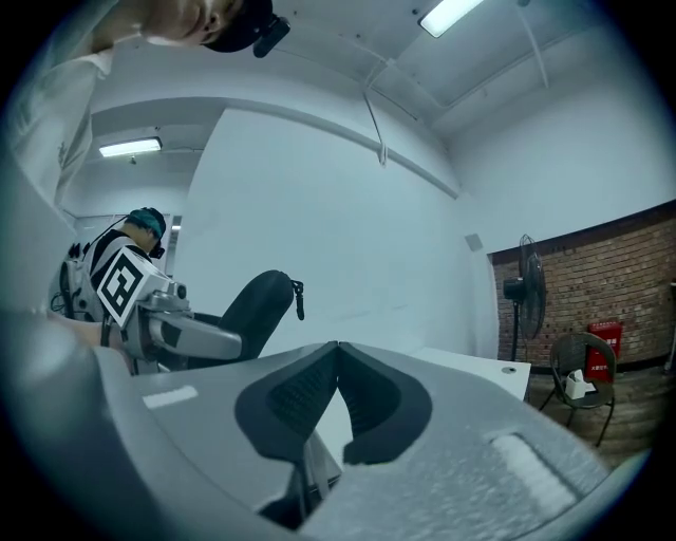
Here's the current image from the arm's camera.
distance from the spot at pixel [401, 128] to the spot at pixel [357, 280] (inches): 61.8
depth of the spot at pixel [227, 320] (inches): 5.9
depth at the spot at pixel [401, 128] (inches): 46.7
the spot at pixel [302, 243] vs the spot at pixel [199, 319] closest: spot at pixel [199, 319]
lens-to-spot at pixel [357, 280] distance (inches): 28.8
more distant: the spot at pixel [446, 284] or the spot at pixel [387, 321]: spot at pixel [446, 284]
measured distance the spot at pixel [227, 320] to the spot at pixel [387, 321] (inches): 29.7
